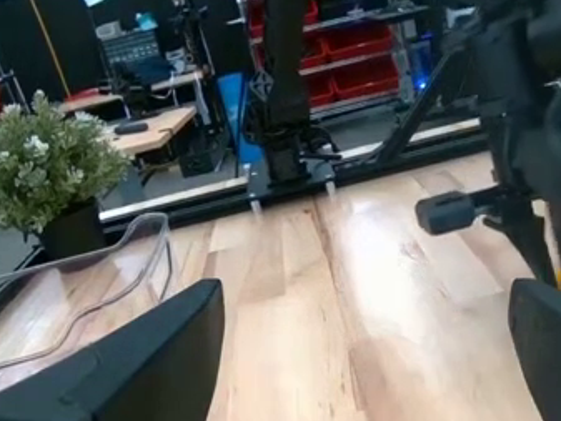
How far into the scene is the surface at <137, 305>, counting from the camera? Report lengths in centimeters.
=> The surface at <137, 305> sits about 57.6 centimeters away.
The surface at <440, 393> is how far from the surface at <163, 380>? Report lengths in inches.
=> ~11.9 inches
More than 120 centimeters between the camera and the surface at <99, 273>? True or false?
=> False.
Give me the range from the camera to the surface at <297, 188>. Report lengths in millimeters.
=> I'd say 743 millimeters.
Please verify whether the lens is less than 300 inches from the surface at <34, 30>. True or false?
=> True.
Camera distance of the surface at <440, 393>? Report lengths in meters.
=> About 0.337 meters.
